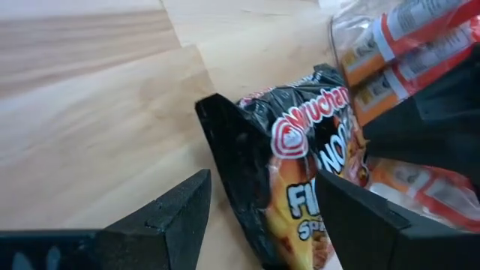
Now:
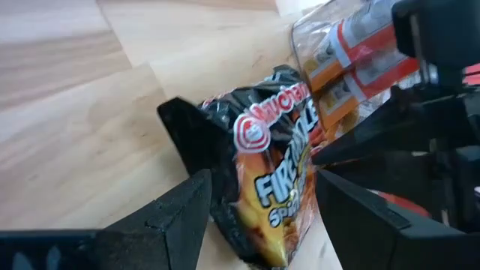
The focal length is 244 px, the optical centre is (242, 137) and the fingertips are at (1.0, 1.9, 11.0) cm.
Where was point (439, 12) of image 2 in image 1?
out of view
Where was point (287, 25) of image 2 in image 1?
[326, 17]
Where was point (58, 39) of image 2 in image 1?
[116, 15]
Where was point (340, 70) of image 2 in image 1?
[382, 63]
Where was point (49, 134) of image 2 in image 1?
[105, 106]
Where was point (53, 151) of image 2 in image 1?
[108, 123]
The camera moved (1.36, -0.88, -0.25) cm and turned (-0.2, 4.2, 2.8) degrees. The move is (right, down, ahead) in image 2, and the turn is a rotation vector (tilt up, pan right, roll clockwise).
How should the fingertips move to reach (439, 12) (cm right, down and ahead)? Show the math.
Same point in image 1: out of view, so can't triangulate
Depth by eye ~ 11.9 cm
Right of the camera ~ 9.8 cm
Down from the camera ~ -6.2 cm
Offset = (right, down, depth) - fingertips = (9.8, -6.2, 11.9) - (1.0, 1.9, 11.0) = (8.8, -8.1, 0.9) cm
If I closed now, would that point be between the fingertips? no
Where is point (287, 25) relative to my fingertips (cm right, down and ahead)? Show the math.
Same point in image 1: (326, 17)
Lens distortion: small
Without the rotation = (326, 17) rotated by (0.2, -4.2, -2.8) degrees = (301, 15)
Disparity in x = 301 - 287 = 14 px
Pixels from centre = 301 - 242 = 59 px
Depth = (focal length * move right - pixels from centre * move ahead) / disparity = (244 * 1.36 - 59 * (-0.25)) / 14 = (331.84 - (-14.75)) / 14 = 346.59 / 14 = 24.8 cm
Right of the camera ~ 4.7 cm
Down from the camera ~ -11.5 cm
Offset = (right, down, depth) - fingertips = (4.7, -11.5, 24.8) - (1.0, 1.9, 11.0) = (3.7, -13.4, 13.8) cm
If I closed now, would that point be between the fingertips? no
